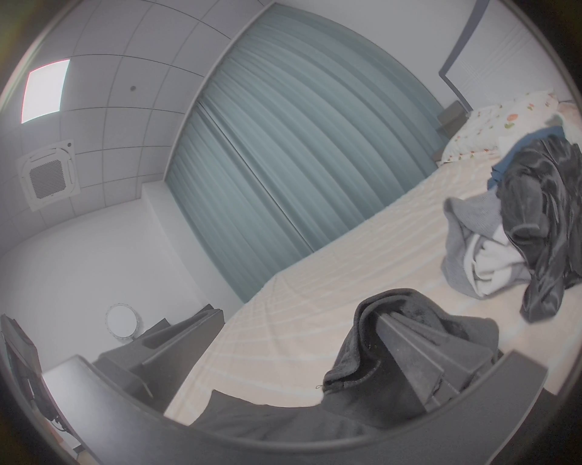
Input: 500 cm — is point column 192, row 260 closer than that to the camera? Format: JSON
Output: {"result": true}
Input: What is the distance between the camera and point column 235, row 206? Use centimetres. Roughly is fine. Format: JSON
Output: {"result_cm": 181}
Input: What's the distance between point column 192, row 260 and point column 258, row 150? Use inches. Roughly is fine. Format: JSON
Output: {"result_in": 73}
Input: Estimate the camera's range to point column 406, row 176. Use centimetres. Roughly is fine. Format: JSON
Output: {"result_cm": 103}
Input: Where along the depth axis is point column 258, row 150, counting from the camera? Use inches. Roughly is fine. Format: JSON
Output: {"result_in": 58}
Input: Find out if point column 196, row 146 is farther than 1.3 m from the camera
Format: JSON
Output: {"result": true}
